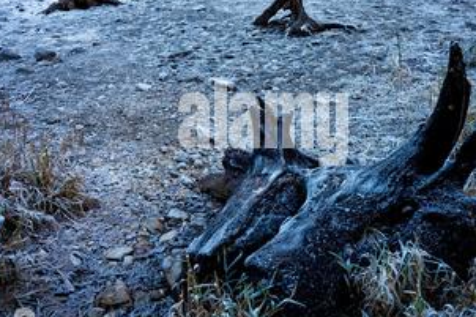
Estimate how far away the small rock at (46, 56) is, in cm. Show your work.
Opposite edges: (33, 55), (58, 54)
True size ≈ 21.1 cm
Size in pixels = √((58 − 33)² + (55 − 54)²) = 25 px
Focal length ≈ 510 px
Depth = focal length × true size ÷ size in pixels = 510 × 21.1 ÷ 25 = 430.4 cm
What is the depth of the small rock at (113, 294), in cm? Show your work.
Opposite edges: (96, 296), (130, 296)
True size ≈ 13.4 cm
Size in pixels = 130 − 96 = 34 px
Depth = focal length × true size ÷ size in pixels = 510 × 13.4 ÷ 34 = 201.0 cm
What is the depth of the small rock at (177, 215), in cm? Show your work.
Opposite edges: (165, 215), (188, 217)
True size ≈ 11.3 cm
Size in pixels = √((188 − 165)² + (217 − 215)²) = 23 px
Depth = focal length × true size ÷ size in pixels = 510 × 11.3 ÷ 23 = 250.6 cm
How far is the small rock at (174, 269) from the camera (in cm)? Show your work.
Opposite edges: (173, 254), (173, 288)
True size ≈ 14.2 cm
Size in pixels = 288 − 254 = 34 px
Depth = focal length × true size ÷ size in pixels = 510 × 14.2 ÷ 34 = 213.0 cm
